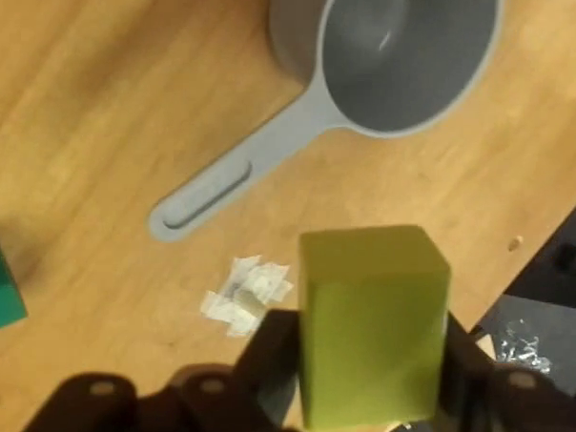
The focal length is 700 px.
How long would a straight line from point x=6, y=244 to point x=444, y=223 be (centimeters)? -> 25.1
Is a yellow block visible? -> yes
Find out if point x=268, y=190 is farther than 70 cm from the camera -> no
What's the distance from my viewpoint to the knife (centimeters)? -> not found
